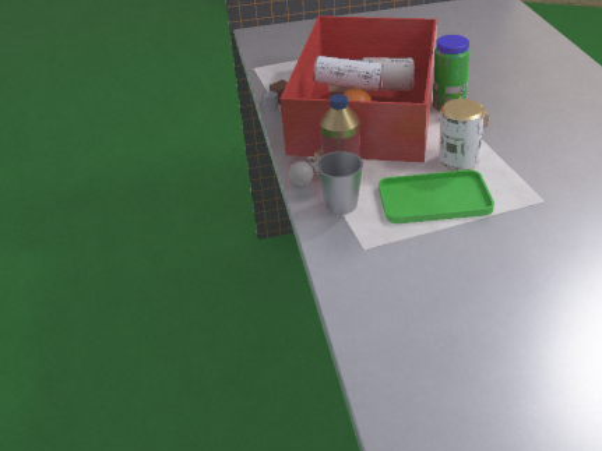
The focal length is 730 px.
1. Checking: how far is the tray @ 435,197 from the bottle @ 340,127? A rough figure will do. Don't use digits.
Twenty centimetres
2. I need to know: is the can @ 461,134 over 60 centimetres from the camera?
Yes
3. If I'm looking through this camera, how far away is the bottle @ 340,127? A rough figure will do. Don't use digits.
One hundred twenty-three centimetres
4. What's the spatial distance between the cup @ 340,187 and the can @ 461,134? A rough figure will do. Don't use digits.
Twenty-four centimetres
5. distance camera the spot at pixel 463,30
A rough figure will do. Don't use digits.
One hundred seventy-seven centimetres
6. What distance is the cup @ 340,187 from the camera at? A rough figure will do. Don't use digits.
One hundred seventeen centimetres
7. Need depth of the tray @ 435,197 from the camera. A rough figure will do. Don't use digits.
One hundred twenty-three centimetres
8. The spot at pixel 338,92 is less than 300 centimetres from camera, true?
Yes
